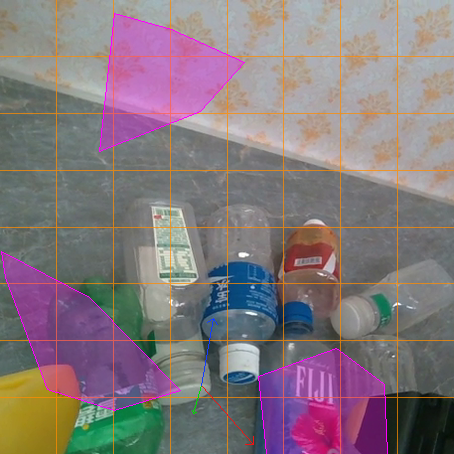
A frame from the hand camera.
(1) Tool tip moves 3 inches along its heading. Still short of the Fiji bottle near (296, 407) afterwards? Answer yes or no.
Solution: yes
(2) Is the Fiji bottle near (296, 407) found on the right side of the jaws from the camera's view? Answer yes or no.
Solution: yes
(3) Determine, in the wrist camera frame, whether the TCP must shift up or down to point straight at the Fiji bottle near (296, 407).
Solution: Camera frame says down.
